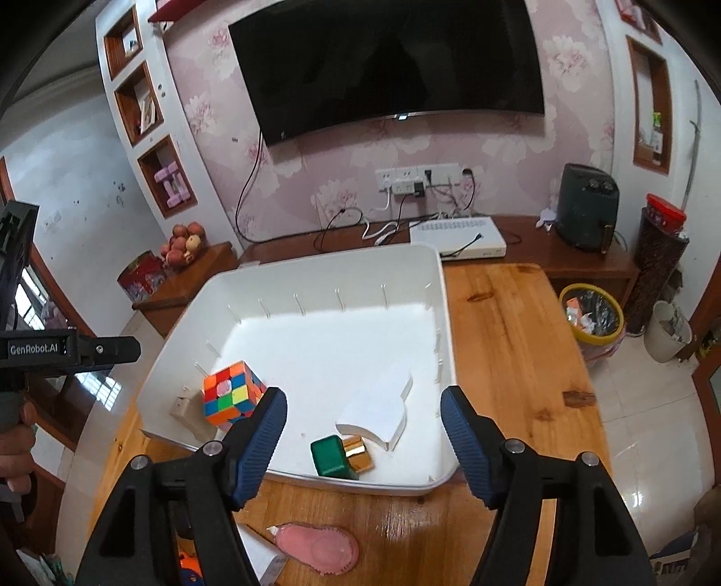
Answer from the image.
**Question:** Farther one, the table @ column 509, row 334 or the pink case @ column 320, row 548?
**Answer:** The table

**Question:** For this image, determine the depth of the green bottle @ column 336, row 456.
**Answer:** Approximately 7.6 inches

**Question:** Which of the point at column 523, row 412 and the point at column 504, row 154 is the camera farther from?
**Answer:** The point at column 504, row 154

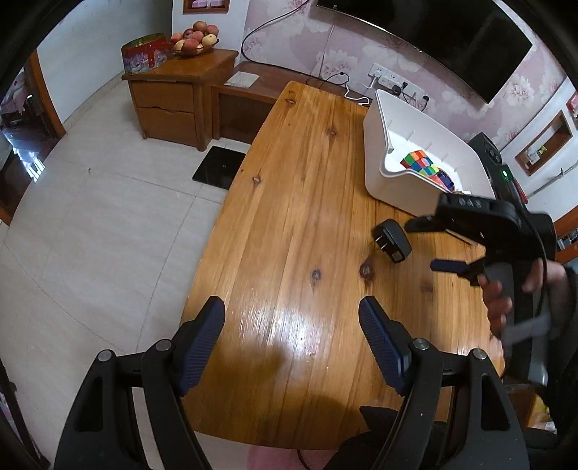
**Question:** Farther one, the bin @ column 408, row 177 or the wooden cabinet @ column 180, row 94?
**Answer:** The wooden cabinet

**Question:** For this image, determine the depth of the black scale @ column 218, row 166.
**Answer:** Approximately 41.4 inches

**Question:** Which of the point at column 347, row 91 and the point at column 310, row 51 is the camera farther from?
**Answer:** The point at column 347, row 91

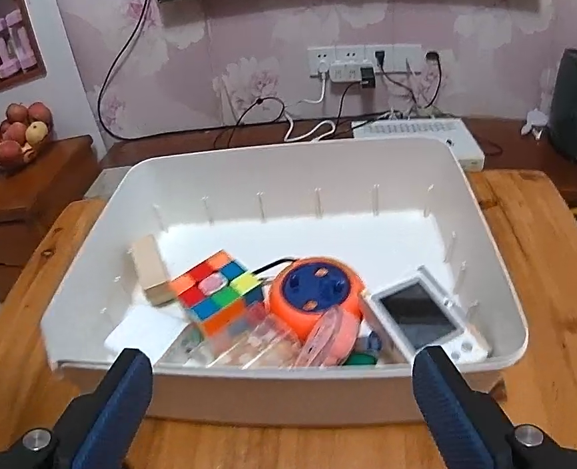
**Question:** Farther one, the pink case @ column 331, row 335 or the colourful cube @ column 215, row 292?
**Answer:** The colourful cube

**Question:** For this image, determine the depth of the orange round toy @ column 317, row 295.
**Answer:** Approximately 12.0 inches

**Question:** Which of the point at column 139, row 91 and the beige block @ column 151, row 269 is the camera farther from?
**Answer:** The point at column 139, row 91

